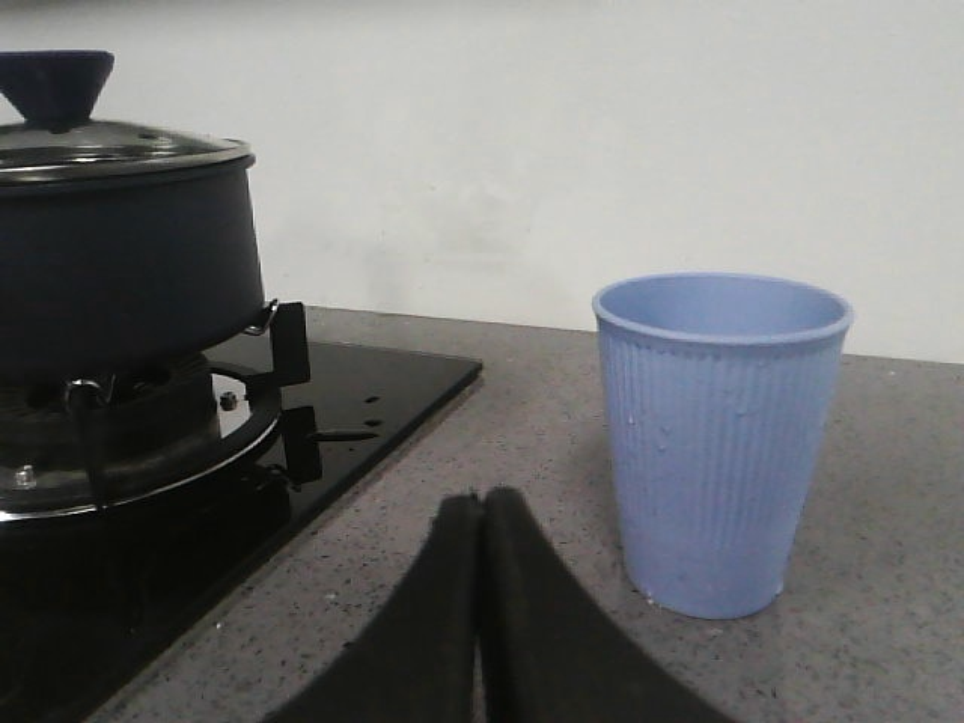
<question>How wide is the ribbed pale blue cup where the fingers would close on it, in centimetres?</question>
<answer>6.4</answer>
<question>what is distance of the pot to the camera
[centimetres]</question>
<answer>30.9</answer>
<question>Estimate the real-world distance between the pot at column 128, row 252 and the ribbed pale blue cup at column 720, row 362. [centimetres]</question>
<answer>24.1</answer>
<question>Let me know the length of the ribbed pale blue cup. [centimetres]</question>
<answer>12.3</answer>
